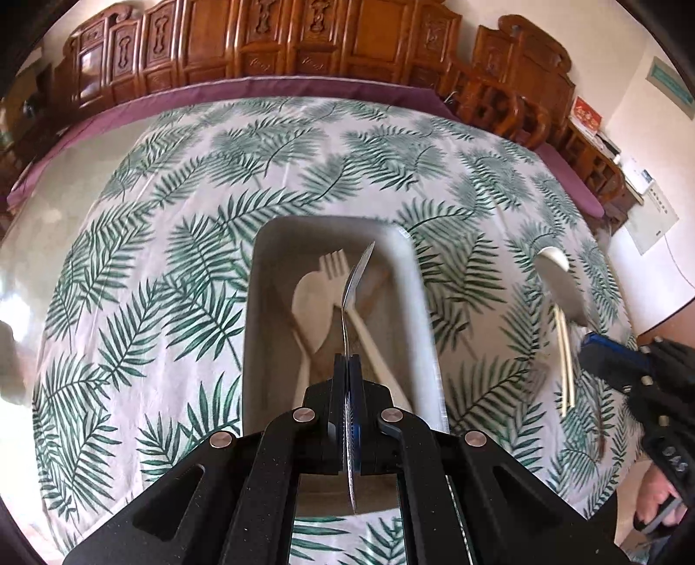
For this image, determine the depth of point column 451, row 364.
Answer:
221 millimetres
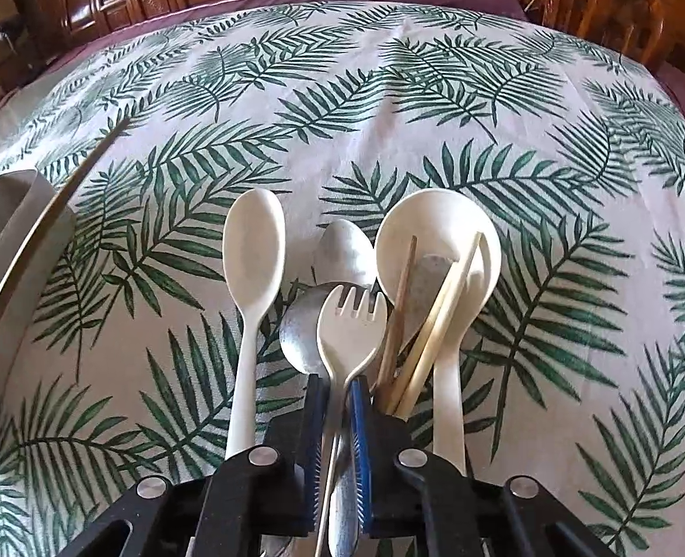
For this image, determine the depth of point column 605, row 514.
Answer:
98 millimetres
